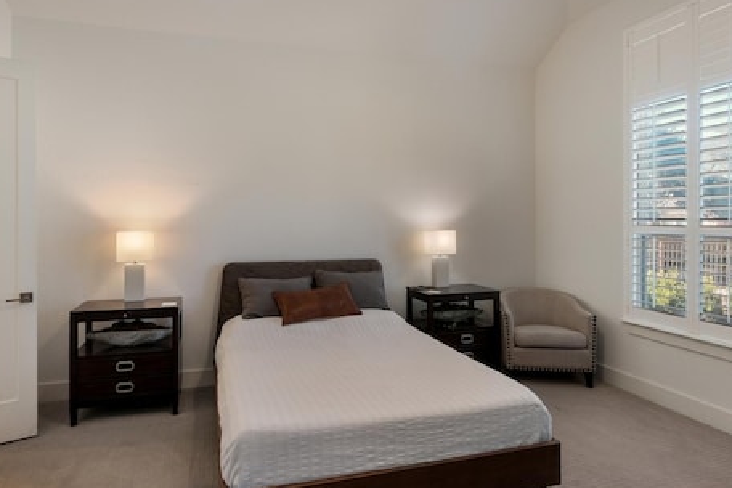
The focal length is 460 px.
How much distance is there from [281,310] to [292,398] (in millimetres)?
1395

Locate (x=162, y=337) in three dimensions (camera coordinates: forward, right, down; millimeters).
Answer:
(3485, -1551, 707)

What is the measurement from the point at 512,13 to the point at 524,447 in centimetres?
375

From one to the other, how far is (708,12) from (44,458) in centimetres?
523

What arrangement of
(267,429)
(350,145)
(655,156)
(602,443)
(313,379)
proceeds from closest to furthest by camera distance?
(267,429) → (313,379) → (602,443) → (655,156) → (350,145)

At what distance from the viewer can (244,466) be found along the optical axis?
188 centimetres

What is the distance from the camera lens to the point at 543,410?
2.38m

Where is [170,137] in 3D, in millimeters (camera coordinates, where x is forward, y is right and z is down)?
(3819, -1671, -915)

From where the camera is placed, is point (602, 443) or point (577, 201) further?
point (577, 201)

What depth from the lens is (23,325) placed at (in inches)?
117

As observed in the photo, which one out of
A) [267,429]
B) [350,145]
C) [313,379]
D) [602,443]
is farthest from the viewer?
[350,145]

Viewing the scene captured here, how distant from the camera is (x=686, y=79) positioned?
3.43m

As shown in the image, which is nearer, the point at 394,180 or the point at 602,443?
the point at 602,443

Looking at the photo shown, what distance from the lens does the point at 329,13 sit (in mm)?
3870

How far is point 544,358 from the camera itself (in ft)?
13.4

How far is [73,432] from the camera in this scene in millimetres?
3105

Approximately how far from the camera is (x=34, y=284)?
2984 mm

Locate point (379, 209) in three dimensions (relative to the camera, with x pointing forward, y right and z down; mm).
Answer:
(4483, 120, -343)

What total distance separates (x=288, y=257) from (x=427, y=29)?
8.16ft

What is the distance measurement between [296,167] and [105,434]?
8.26 feet

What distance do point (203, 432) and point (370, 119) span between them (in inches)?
118

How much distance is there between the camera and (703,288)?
3447 millimetres

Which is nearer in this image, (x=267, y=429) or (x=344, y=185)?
(x=267, y=429)
